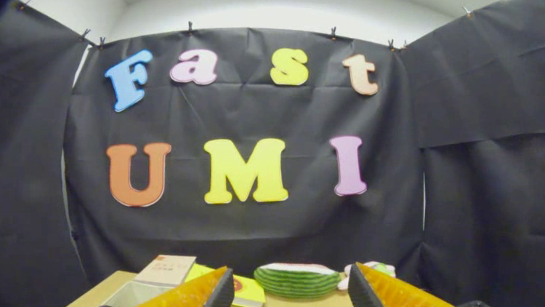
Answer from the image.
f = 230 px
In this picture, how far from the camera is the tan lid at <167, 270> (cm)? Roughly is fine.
64 cm
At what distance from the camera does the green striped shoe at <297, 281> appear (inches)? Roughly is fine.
23 in
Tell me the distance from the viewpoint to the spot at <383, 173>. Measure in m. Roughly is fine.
0.99 m
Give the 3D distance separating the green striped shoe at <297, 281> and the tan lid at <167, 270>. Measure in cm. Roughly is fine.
44 cm
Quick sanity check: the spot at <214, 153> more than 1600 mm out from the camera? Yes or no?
no
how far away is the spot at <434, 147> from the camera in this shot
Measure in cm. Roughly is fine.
89 cm
